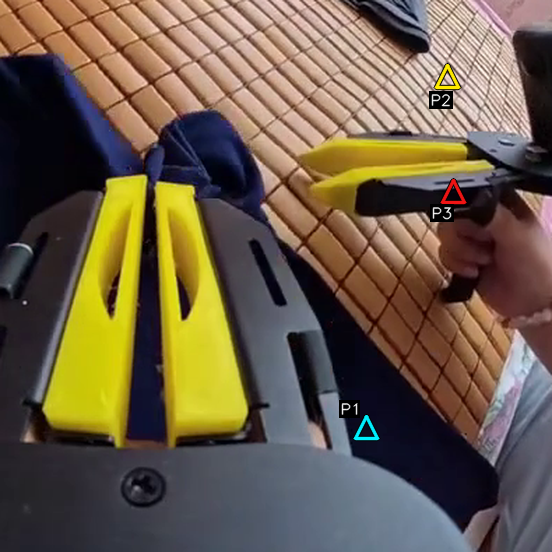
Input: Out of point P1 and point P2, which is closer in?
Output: Point P1.
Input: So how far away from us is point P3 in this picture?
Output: 9.0 inches.
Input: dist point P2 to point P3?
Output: 14.3 inches.
